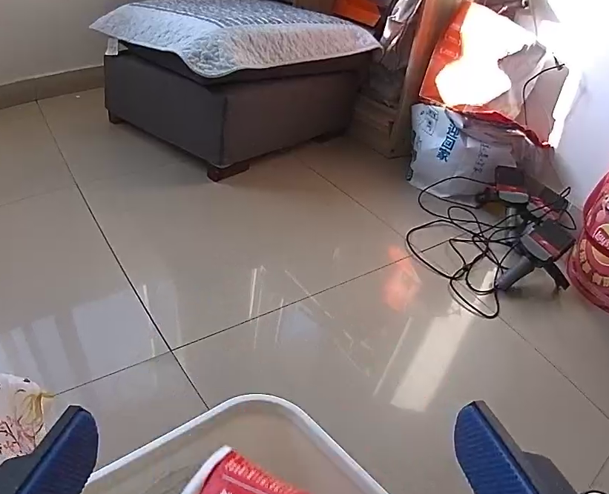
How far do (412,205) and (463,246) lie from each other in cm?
18.6

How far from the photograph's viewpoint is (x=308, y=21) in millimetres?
1130

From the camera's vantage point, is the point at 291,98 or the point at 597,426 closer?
the point at 597,426

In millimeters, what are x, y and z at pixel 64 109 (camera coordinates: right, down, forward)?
(-832, -502, 1407)

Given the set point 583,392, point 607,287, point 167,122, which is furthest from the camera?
point 167,122

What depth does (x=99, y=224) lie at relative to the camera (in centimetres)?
91.2

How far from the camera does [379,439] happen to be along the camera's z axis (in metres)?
0.616

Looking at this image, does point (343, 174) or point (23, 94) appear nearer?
point (343, 174)

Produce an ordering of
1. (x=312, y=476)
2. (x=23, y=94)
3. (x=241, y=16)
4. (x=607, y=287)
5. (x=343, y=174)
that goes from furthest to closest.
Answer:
(x=23, y=94) → (x=343, y=174) → (x=241, y=16) → (x=607, y=287) → (x=312, y=476)

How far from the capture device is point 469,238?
43.01 inches

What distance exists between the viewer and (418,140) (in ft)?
4.099

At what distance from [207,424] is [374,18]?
1.553 metres

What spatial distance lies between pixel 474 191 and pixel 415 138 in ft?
0.759

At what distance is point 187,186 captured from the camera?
3.555 feet

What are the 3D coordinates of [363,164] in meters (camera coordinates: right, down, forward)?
(0.175, -0.246, 1.329)

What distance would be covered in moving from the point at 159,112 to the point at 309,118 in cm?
41.4

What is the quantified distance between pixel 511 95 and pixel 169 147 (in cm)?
96.5

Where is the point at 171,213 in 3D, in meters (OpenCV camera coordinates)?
(-0.292, -0.076, 0.981)

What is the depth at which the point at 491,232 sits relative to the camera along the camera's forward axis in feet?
3.721

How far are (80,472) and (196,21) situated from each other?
1064 mm

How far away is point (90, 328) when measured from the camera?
691 millimetres

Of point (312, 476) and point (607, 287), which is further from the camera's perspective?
point (607, 287)

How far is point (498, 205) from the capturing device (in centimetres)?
124.7
